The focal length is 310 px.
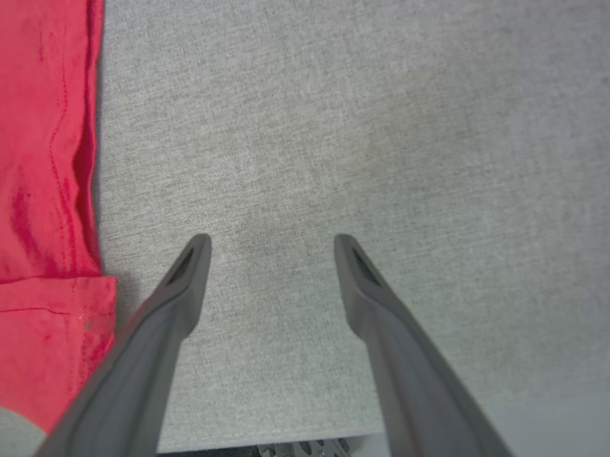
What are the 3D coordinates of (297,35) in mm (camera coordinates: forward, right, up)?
(133, -4, 84)

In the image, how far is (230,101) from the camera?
135 millimetres

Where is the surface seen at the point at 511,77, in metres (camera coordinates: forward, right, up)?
(0.133, 0.083, 0.061)

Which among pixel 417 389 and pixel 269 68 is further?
pixel 269 68

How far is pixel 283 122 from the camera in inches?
5.30

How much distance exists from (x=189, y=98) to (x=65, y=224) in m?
0.083

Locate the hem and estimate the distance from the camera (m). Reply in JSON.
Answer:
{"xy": [79, 159], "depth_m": 0.134}

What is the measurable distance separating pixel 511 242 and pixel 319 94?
3.92 inches

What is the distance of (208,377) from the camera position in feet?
0.477

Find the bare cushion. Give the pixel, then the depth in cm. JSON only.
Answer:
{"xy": [371, 127], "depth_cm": 13.4}

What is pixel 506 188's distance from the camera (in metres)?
0.134

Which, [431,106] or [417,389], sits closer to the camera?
[417,389]

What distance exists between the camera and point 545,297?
0.136 m

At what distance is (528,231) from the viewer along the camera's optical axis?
13.5cm

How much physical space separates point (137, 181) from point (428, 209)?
13.0 centimetres

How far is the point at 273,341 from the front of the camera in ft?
0.471

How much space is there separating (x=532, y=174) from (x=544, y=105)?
28 millimetres

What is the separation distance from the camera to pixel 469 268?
0.449 ft
